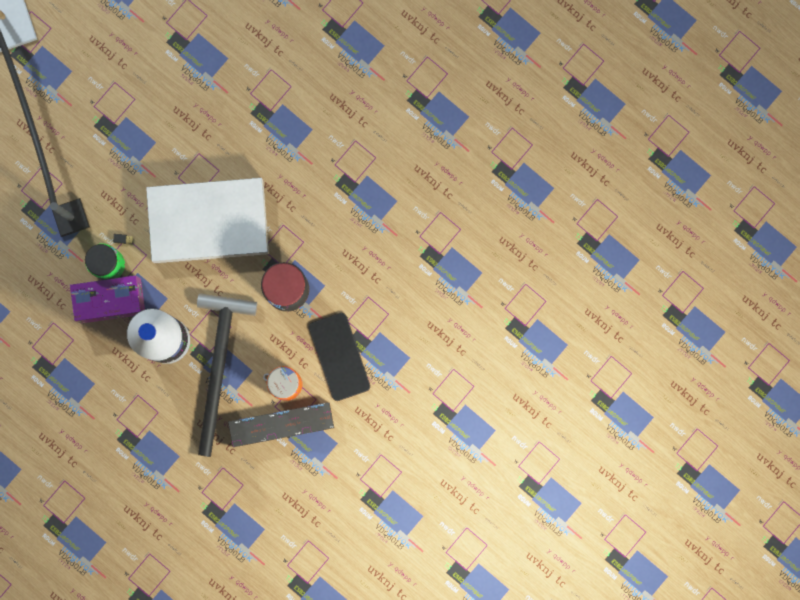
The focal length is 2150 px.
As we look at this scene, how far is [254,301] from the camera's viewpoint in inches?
158.37

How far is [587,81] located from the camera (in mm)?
4064

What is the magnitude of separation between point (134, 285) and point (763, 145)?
1207mm

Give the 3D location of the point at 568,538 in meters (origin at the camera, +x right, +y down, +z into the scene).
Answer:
(0.314, 0.444, 4.007)

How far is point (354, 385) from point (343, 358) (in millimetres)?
54

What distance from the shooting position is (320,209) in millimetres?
4049

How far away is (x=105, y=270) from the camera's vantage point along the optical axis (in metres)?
3.93

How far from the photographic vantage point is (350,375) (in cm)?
402.0

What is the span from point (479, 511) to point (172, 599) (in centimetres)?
59.4

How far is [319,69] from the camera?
4.07 meters

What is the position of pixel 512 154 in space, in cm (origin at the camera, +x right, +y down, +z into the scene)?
(21.2, -27.4, 405.5)

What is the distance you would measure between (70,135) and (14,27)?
0.752 feet

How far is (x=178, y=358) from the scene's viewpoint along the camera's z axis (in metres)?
4.00

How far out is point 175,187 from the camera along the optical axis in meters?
4.01
